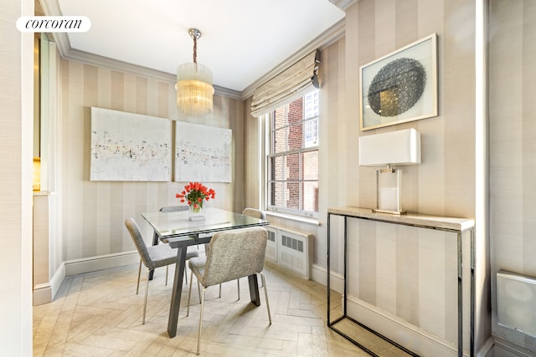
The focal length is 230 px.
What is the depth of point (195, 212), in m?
2.37
